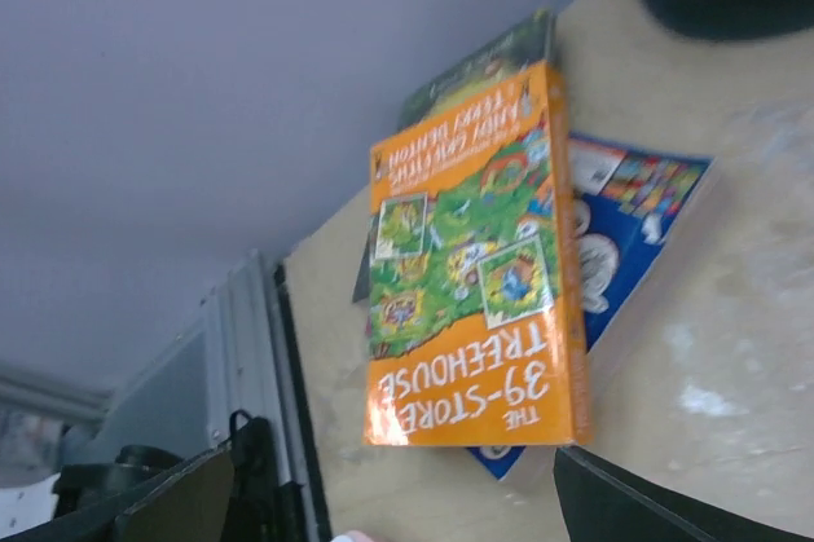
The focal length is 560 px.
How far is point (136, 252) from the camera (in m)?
0.55
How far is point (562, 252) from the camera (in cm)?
27.5
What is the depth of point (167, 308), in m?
0.62
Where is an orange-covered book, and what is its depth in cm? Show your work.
Location: (478, 339)
Edge pixels: (473, 97), (478, 445)
Size in pixels = sqrt((478 - 473)^2 + (445 - 97)^2) = 348 px
Physical size: about 19.6 cm
Distance from the camera = focal length * physical size / size in pixels = 560 * 19.6 / 348 = 31.5 cm
